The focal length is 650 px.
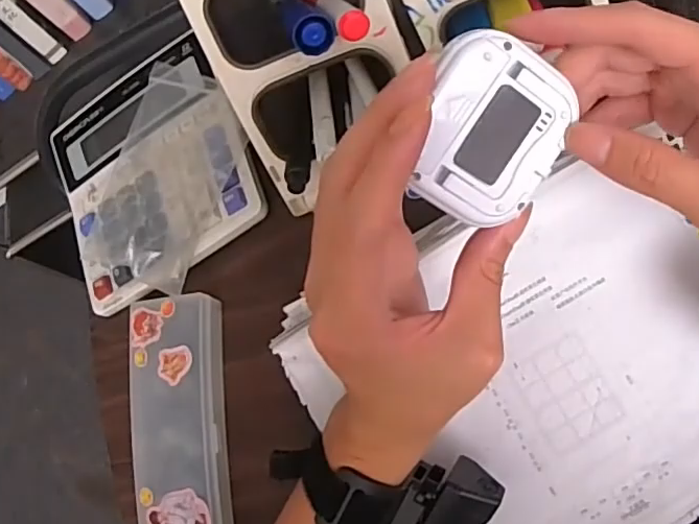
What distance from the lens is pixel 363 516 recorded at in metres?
0.283

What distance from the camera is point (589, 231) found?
33.8cm

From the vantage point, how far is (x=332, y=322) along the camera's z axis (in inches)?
8.84

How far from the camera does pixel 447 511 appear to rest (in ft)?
0.973

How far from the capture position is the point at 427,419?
0.869 feet

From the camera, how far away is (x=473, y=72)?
21.6cm

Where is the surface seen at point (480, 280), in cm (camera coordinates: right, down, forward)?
(5.1, 0.7, 24.9)

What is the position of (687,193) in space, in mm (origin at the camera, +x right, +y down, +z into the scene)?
(115, -24, 199)

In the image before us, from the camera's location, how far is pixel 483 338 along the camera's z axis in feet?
0.808

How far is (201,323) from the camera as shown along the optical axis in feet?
1.349

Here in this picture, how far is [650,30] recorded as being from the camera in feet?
0.654

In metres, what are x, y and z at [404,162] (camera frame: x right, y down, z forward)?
(0.016, -0.031, 0.198)
